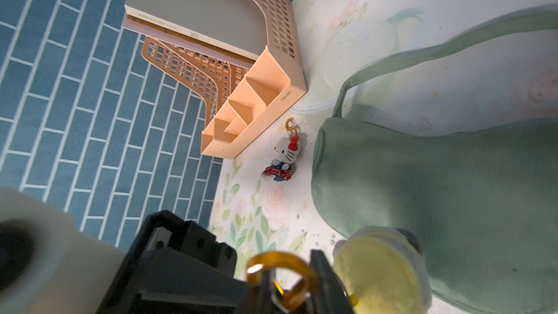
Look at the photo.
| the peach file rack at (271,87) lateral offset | 4 centimetres to the left |
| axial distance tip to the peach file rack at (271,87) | 41 centimetres |
